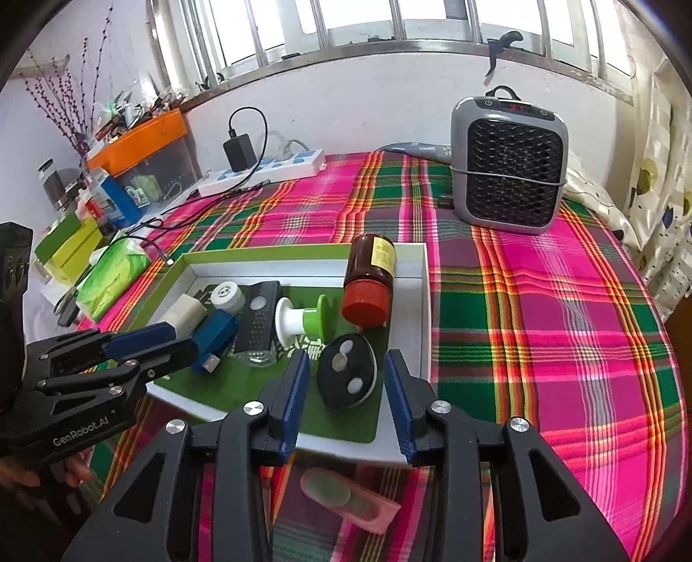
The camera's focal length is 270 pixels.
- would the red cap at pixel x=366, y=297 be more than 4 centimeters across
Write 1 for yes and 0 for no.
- 0
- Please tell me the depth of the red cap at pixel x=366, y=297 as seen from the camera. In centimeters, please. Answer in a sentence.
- The distance from the camera to the red cap at pixel x=366, y=297 comes out to 14.6 centimeters.
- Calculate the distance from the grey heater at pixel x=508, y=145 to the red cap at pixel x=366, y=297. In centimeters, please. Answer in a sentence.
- Going straight from the grey heater at pixel x=508, y=145 to the red cap at pixel x=366, y=297 covers 18.0 centimeters.
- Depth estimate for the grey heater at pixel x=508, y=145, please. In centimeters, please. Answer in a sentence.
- Measured from the camera, the grey heater at pixel x=508, y=145 is 16.9 centimeters away.
